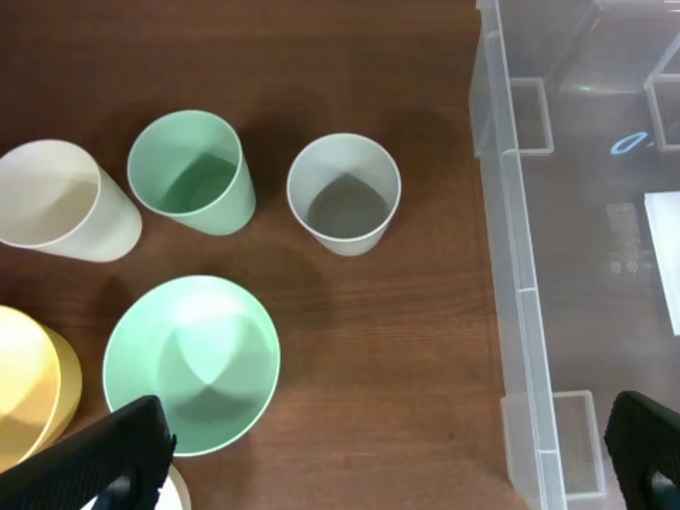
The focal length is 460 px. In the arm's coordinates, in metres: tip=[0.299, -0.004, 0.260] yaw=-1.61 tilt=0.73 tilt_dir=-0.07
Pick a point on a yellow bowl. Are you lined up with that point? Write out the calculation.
Yellow bowl: pixel (10, 369)
Spot straight below the gripper: (382, 395)
Gap right in the picture ≈ -0.285 m
Gap up in the picture ≈ 0.017 m
Picture right, in the arm's axes = (cos(yaw), sin(yaw)) = (cos(-1.61), sin(-1.61)) = (-0.039, -0.999)
Picture up, in the arm's axes = (-sin(yaw), cos(yaw)) = (0.999, -0.039)
Move = gap right × picture right + gap up × picture up = -0.285 × (-0.039, -0.999) + 0.017 × (0.999, -0.039) = (0.028, 0.284) m
Target = tip + move = (0.299, -0.004) + (0.028, 0.284) = (0.327, 0.280) m
Distance to move = √(0.028² + 0.284²) = 0.285 m
Lined up (within 0.02 m)? 0.285 ≥ 0.02, so no
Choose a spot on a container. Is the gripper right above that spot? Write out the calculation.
Container: pixel (658, 106)
Spot straight below the gripper: (382, 395)
Gap right in the picture ≈ 0.255 m
Gap up in the picture ≈ 0.258 m
Picture right, in the arm's axes = (cos(yaw), sin(yaw)) = (cos(-1.61), sin(-1.61)) = (-0.039, -0.999)
Picture up, in the arm's axes = (-sin(yaw), cos(yaw)) = (0.999, -0.039)
Move = gap right × picture right + gap up × picture up = 0.255 × (-0.039, -0.999) + 0.258 × (0.999, -0.039) = (0.248, -0.265) m
Target = tip + move = (0.299, -0.004) + (0.248, -0.265) = (0.547, -0.269) m
Distance to move = √(0.248² + (-0.265)²) = 0.363 m
Lined up (within 0.02 m)? 0.363 ≥ 0.02, so no
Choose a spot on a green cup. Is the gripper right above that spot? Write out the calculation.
Green cup: pixel (189, 177)
Spot straight below the gripper: (382, 395)
Gap right in the picture ≈ -0.160 m
Gap up in the picture ≈ 0.169 m
Picture right, in the arm's axes = (cos(yaw), sin(yaw)) = (cos(-1.61), sin(-1.61)) = (-0.039, -0.999)
Picture up, in the arm's axes = (-sin(yaw), cos(yaw)) = (0.999, -0.039)
Move = gap right × picture right + gap up × picture up = -0.160 × (-0.039, -0.999) + 0.169 × (0.999, -0.039) = (0.175, 0.153) m
Target = tip + move = (0.299, -0.004) + (0.175, 0.153) = (0.474, 0.149) m
Distance to move = √(0.175² + 0.153²) = 0.232 m
Lined up (within 0.02 m)? 0.232 ≥ 0.02, so no
